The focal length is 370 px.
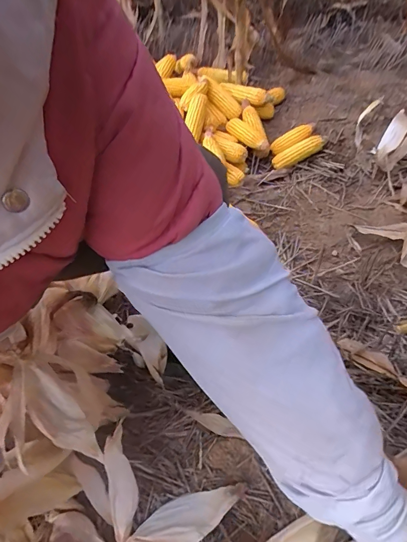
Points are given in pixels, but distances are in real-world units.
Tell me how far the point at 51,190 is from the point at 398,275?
87.2cm

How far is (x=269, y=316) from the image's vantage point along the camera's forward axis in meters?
0.303

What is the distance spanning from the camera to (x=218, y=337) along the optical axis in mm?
308

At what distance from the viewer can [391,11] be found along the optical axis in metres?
1.900

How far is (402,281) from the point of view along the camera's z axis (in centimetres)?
84.1

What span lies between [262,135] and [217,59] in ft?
2.205

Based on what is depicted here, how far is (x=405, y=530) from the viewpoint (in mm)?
337

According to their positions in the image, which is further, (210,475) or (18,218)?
(210,475)

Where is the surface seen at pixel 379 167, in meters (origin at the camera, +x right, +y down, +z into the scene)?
(0.487, -0.287, 1.034)

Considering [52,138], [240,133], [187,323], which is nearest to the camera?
[52,138]

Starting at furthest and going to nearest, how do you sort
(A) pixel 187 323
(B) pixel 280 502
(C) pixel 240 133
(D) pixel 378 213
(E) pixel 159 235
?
(C) pixel 240 133 → (D) pixel 378 213 → (B) pixel 280 502 → (A) pixel 187 323 → (E) pixel 159 235

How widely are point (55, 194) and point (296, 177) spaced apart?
1.020 meters

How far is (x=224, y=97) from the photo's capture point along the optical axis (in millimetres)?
1201

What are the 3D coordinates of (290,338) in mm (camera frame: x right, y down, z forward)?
(72, 56, 311)

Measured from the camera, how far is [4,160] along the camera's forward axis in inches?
6.43

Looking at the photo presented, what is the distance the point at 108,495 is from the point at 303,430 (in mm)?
390

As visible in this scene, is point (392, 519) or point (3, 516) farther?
point (3, 516)

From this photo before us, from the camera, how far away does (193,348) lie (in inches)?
12.70

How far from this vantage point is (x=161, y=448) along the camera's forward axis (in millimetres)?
649

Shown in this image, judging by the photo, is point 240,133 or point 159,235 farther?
point 240,133

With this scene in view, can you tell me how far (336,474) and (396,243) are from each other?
687 millimetres

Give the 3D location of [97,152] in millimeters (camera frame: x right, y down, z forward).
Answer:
(-56, -63, 196)

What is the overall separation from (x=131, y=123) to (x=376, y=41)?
1.872 meters
